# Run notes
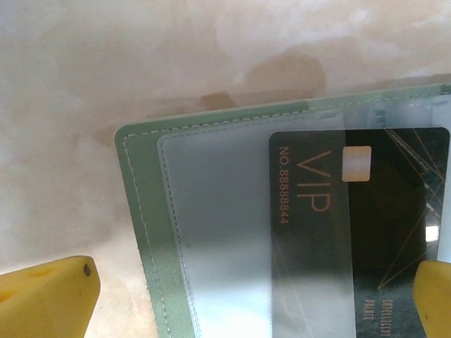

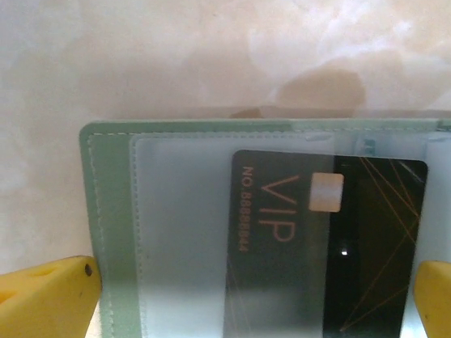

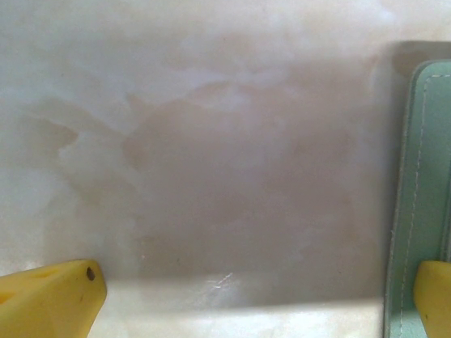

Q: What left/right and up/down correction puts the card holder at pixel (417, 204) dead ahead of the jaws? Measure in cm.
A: 4.3 centimeters to the right and 2.4 centimeters up.
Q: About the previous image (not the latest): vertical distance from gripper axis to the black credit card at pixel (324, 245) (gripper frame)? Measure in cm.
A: 0.9 centimeters up.
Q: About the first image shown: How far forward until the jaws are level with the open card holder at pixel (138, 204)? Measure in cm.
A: 1.6 centimeters.
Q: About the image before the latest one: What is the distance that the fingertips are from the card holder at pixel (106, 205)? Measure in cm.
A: 5.0 centimeters.
